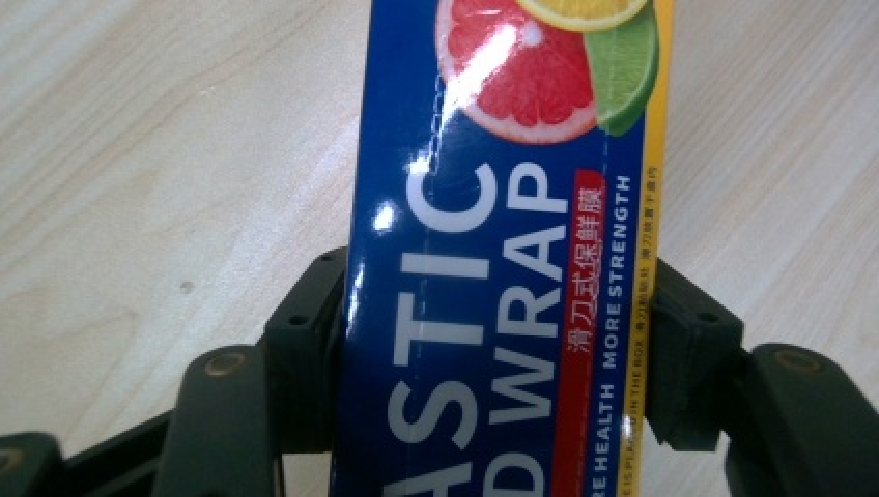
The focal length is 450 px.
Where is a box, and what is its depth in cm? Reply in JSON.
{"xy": [502, 255], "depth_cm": 5.9}
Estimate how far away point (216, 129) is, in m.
0.12
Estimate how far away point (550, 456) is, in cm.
6.0
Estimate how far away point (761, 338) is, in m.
0.14
